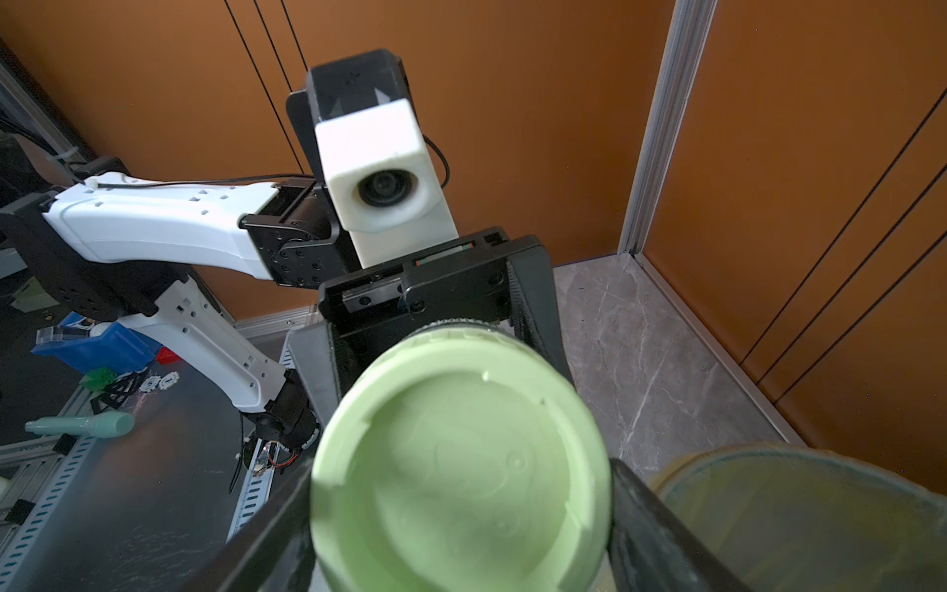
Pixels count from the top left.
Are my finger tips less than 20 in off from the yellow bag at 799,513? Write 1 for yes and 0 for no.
1
